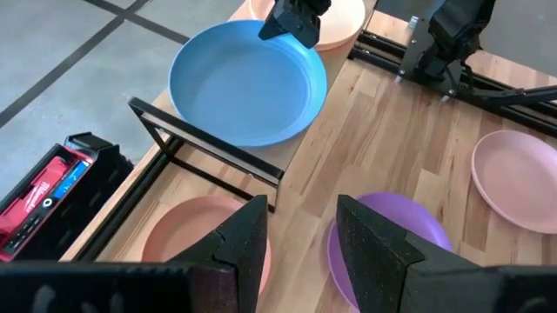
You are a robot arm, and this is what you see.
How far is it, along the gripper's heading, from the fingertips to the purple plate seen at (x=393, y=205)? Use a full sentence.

The forward offset of the purple plate seen at (x=393, y=205) from the gripper's fingertips along the approach axis is 319 millimeters.

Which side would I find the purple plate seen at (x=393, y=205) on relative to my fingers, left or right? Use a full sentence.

Horizontally, the purple plate seen at (x=393, y=205) is offset from the gripper to the right.

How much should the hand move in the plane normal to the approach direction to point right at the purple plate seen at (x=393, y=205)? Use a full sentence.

To line the gripper up with the purple plate seen at (x=393, y=205) in its own frame, it should move 178 millimeters right and 178 millimeters down.

